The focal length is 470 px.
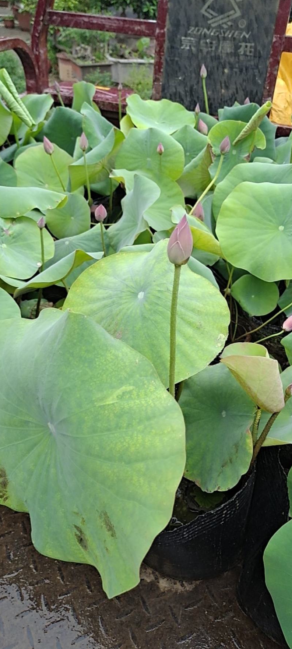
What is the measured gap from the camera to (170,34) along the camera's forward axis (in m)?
1.89

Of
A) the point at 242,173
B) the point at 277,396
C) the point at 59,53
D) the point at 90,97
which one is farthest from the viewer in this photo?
the point at 59,53

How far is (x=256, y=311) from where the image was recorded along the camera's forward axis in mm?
1084

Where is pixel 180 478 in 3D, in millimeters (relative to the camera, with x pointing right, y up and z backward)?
(41, -182, -553)

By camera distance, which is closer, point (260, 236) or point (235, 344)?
point (235, 344)

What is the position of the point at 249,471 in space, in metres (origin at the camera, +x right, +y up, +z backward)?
(0.19, -0.27, -0.86)

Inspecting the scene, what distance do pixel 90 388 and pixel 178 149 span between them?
882 millimetres

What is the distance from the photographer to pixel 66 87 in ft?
7.04

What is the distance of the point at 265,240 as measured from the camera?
1.03 metres

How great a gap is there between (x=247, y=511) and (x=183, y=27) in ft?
5.98

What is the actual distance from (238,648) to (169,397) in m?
0.58

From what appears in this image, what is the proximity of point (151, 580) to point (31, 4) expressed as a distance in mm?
8385

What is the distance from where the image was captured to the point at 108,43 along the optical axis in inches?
284

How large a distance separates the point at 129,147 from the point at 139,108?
1.33 ft

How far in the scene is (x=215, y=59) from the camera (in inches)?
74.6

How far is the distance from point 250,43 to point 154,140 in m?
0.85

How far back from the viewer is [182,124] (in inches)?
65.8

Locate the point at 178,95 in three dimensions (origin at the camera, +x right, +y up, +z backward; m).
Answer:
(0.14, 0.96, -1.96)

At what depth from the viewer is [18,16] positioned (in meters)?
7.84

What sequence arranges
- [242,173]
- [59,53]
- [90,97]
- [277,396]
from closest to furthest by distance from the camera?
[277,396], [242,173], [90,97], [59,53]

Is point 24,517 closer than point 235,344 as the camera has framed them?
No

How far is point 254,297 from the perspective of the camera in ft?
3.62

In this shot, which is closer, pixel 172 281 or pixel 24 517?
pixel 172 281
